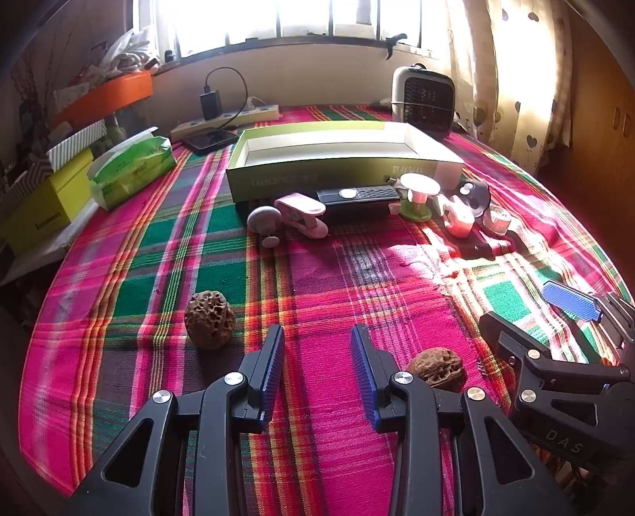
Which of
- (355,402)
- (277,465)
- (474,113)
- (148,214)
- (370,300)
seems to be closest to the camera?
(277,465)

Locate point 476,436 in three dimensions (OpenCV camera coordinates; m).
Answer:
(0.045, 0.047, 0.046)

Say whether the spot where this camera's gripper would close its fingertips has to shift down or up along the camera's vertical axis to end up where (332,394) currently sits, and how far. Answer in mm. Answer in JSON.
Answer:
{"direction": "down", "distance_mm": 25}

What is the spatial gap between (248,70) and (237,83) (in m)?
0.05

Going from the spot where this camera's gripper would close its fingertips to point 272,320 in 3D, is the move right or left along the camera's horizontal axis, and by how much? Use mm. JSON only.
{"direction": "left", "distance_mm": 25}

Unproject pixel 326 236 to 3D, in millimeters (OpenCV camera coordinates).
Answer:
(7, -25, 183)

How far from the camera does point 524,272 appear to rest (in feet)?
0.50

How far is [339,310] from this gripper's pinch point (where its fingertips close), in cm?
1.9

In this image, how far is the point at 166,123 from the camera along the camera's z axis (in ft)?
1.64

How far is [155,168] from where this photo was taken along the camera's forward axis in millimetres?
271

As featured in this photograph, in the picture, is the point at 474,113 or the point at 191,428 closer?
the point at 191,428

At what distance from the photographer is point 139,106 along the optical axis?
0.41m

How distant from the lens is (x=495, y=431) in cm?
4.7

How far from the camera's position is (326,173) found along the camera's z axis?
0.21 meters

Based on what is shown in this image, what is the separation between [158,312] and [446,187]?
29.3cm

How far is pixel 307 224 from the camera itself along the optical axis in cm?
17.6

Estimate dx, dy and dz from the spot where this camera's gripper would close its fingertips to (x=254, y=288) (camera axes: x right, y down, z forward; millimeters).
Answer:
(-40, -23, 22)

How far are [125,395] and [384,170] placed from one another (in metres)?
0.27

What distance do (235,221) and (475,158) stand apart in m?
0.39

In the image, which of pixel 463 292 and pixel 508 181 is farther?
pixel 508 181

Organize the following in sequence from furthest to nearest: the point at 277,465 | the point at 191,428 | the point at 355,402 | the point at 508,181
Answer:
the point at 508,181 > the point at 355,402 > the point at 277,465 > the point at 191,428

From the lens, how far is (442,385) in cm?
8.6

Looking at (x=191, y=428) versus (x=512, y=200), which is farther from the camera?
(x=512, y=200)

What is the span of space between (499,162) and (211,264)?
48.4 cm

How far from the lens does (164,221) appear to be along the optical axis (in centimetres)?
21.1

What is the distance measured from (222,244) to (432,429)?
7.11 inches

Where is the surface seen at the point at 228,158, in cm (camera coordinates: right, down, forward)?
(-12.5, -15.7, 30.5)
